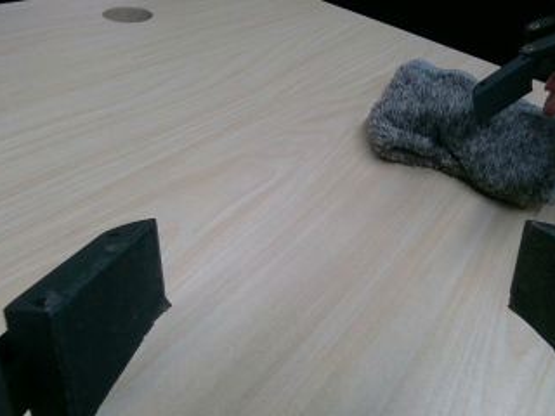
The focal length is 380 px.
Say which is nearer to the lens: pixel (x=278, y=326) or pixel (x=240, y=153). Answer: pixel (x=278, y=326)
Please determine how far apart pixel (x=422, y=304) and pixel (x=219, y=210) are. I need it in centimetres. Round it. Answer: 12 centimeters
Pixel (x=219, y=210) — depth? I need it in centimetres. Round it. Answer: 22 centimeters
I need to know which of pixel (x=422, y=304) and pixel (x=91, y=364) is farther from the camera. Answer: pixel (x=422, y=304)
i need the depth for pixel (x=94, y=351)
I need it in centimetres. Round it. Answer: 7 centimeters
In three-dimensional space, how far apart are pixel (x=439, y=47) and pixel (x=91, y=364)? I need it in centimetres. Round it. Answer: 48 centimeters
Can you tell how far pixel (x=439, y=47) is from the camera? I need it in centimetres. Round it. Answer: 43 centimeters
